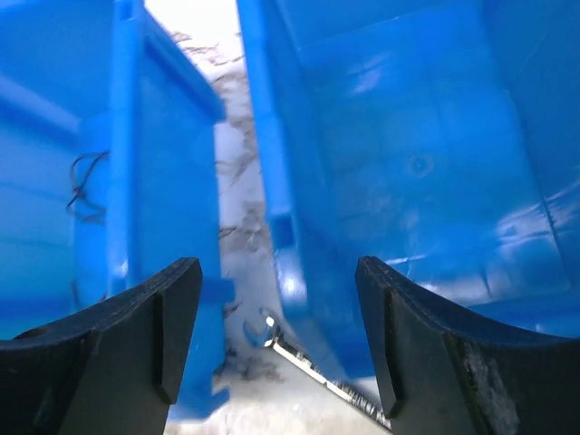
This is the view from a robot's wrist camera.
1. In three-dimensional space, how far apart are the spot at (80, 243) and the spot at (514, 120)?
32.5 cm or so.
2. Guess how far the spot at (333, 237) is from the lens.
That's 21.7 cm.
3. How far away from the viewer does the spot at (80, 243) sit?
Roughly 28.2 cm from the viewpoint.
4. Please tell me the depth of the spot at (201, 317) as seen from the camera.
Looks like 21.0 cm.
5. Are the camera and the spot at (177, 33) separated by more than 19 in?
No
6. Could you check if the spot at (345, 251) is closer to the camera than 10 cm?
No
